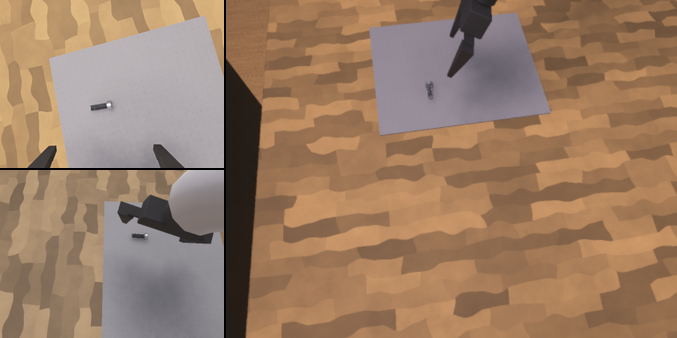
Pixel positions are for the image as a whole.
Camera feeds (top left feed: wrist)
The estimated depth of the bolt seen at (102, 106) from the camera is 24.3 cm.
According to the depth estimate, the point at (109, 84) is 25.4 cm from the camera.
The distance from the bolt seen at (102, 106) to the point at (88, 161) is 9.4 cm.
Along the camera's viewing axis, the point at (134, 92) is 24.8 cm out.
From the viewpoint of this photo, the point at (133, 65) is 25.0 cm away.
